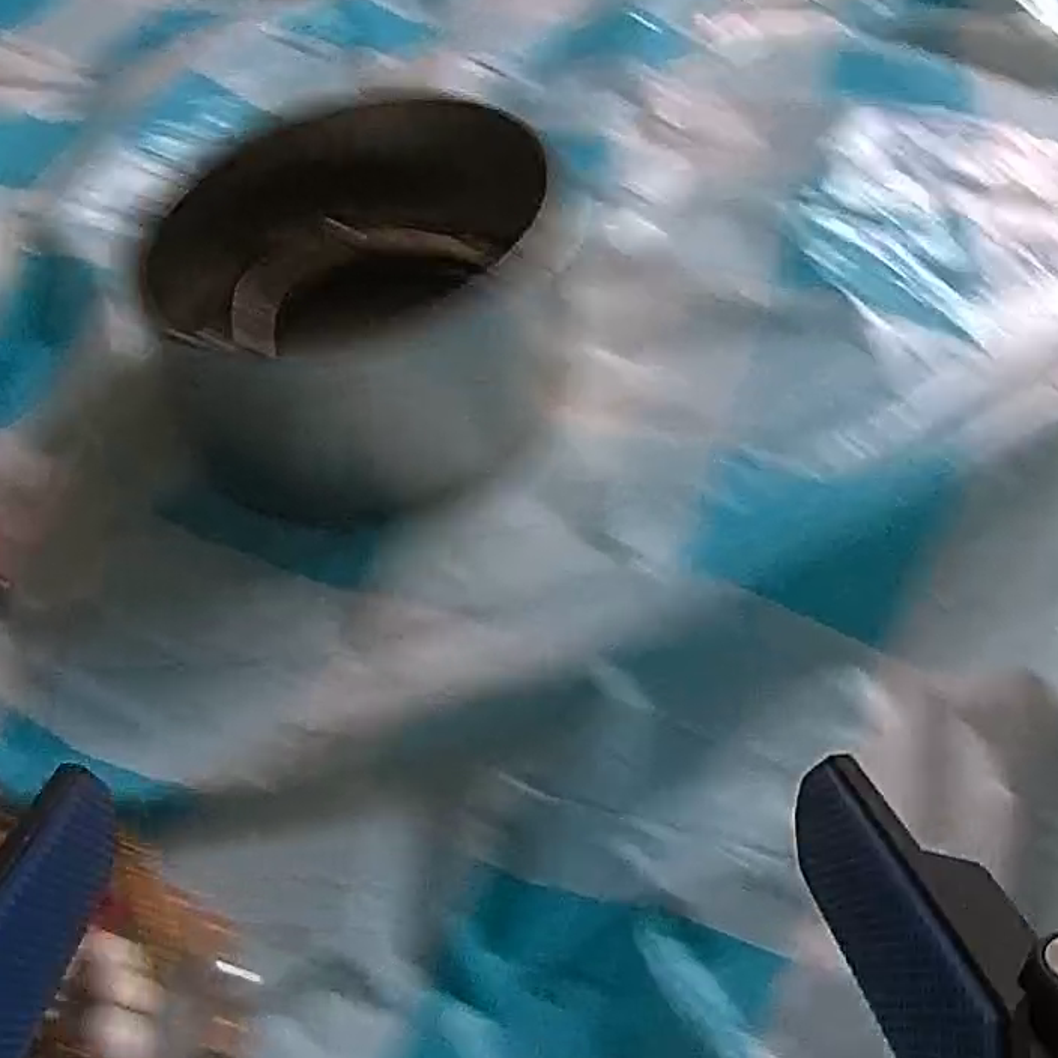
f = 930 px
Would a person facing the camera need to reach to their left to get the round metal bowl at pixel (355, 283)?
No

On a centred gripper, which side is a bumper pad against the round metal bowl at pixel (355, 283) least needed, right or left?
Right

